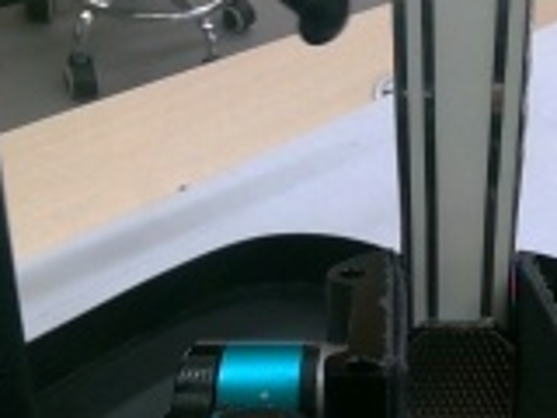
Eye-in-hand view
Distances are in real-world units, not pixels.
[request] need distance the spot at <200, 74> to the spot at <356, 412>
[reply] 37.2 centimetres
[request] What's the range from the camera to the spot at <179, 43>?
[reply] 148.6 centimetres
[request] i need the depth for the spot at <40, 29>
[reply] 150.3 centimetres
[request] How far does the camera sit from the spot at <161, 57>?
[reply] 146.1 centimetres
